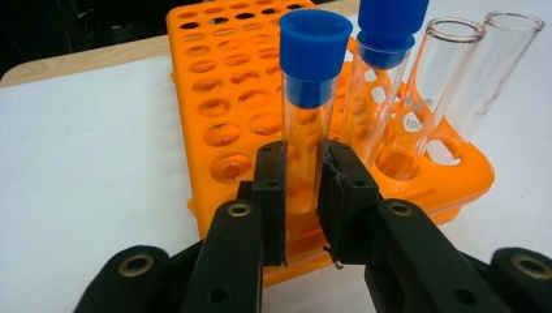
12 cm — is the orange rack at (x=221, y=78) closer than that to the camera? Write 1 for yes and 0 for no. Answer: 0
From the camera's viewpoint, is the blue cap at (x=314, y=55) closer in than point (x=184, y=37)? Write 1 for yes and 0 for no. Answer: 1
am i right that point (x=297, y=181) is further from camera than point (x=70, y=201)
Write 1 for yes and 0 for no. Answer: 0
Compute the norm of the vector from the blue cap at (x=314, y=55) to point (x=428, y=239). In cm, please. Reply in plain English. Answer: Point (x=428, y=239) lies at a distance from the blue cap at (x=314, y=55) of about 4.5 cm.
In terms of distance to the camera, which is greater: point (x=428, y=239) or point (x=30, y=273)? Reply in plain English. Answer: As for point (x=428, y=239) and point (x=30, y=273), the farther away is point (x=30, y=273).
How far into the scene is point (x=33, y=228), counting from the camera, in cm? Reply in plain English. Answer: Along the camera's viewing axis, point (x=33, y=228) is 16.3 cm out.
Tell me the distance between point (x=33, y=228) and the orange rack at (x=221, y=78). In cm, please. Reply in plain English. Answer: From point (x=33, y=228) to the orange rack at (x=221, y=78) it is 14.1 cm.
